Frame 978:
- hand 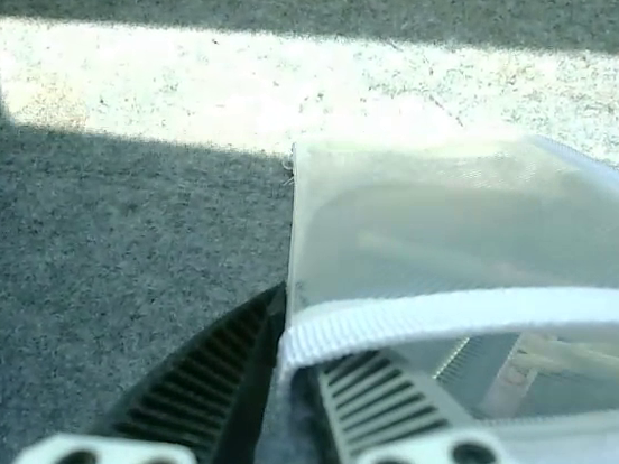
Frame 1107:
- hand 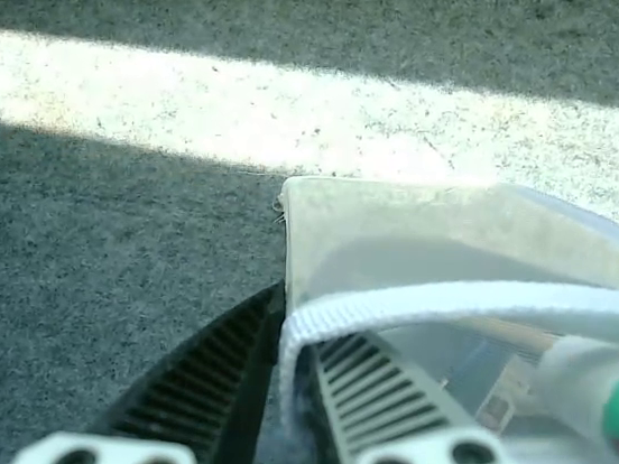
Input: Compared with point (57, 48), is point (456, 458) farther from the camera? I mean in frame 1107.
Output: no
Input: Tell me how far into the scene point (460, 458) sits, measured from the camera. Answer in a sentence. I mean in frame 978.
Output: Its depth is about 7.7 centimeters.
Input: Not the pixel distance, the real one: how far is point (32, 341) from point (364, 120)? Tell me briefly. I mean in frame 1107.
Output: Somewhere around 22.6 centimeters.
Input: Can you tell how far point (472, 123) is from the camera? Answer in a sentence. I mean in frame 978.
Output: The camera is 28.3 centimeters from point (472, 123).
